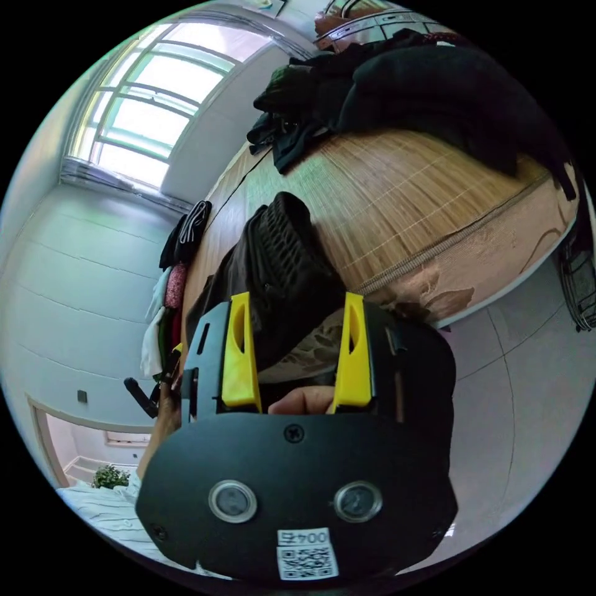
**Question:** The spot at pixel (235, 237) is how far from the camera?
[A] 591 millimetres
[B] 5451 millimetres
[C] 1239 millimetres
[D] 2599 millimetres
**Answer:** [A]

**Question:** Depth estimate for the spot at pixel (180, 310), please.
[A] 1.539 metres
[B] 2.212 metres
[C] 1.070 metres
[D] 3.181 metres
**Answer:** [C]

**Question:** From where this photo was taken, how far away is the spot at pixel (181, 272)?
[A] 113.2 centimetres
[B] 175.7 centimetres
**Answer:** [A]

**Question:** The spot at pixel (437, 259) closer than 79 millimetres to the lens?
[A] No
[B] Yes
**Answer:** [A]

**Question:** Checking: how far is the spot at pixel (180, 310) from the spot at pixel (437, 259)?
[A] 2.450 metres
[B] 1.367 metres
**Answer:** [B]

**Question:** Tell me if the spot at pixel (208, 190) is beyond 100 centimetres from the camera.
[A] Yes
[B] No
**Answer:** [A]

